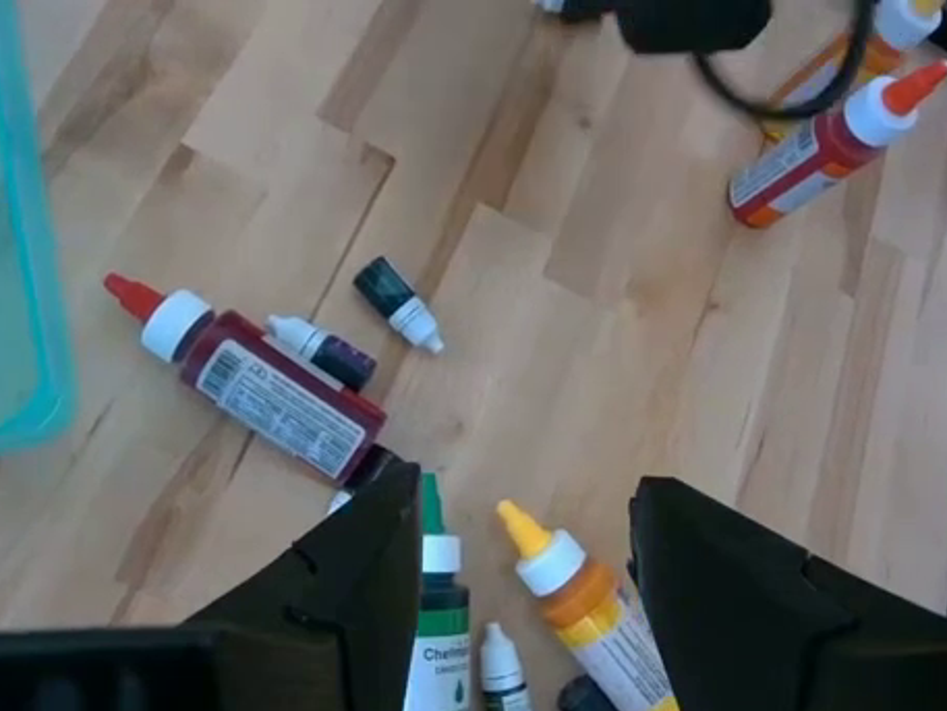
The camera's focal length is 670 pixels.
(1) Suppose the orange bottle seen at (x=577, y=618) stays put and the red bottle seen at (x=253, y=384) is blown toward it. Would the red bottle seen at (x=253, y=384) drift to the right in the photo?
Solution: Yes.
(2) In a left-right flipped copy of this picture, which side would the orange bottle seen at (x=577, y=618) be on relative to the red bottle seen at (x=253, y=384), left or right?
Solution: Left.
(3) If the photo were a map with north at the top, would the red bottle seen at (x=253, y=384) be south of the orange bottle seen at (x=577, y=618)?
Solution: No.
